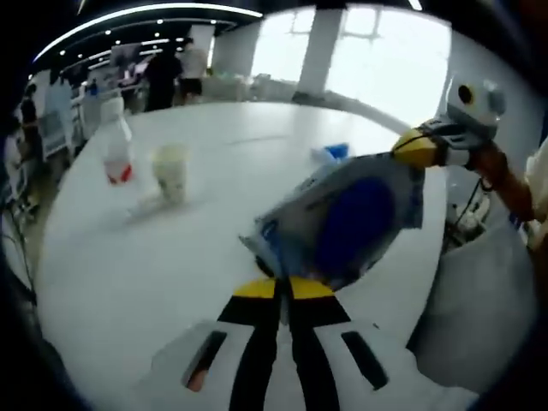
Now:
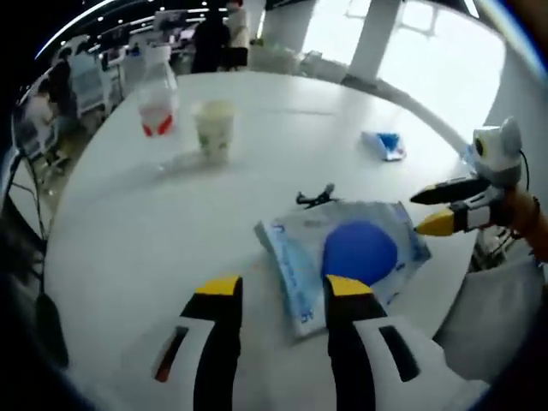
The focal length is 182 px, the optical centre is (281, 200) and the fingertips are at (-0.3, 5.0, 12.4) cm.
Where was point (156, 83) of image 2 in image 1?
[114, 136]
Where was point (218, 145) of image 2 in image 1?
[175, 187]
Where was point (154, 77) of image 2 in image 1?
[111, 129]
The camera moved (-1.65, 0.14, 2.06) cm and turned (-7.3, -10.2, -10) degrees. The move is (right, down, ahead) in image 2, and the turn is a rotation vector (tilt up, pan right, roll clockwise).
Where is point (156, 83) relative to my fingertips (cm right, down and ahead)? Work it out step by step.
In image 1: (114, 136)
Lens distortion: too large to triangulate
Depth ≈ 13.7 cm
Right of the camera ≈ -14.2 cm
Down from the camera ≈ -13.4 cm
Offset = (right, down, depth) - fingertips = (-14.2, -13.4, 13.7) - (-0.3, 5.0, 12.4) = (-13.9, -18.4, 1.3) cm
Would closing now pinch that exact spot? no
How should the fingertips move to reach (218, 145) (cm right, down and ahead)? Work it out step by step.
In image 1: (175, 187)
Lens distortion: too large to triangulate
Depth ≈ 23.0 cm
Right of the camera ≈ -8.5 cm
Down from the camera ≈ -7.5 cm
Offset = (right, down, depth) - fingertips = (-8.5, -7.5, 23.0) - (-0.3, 5.0, 12.4) = (-8.2, -12.5, 10.6) cm
Would closing now pinch that exact spot? no
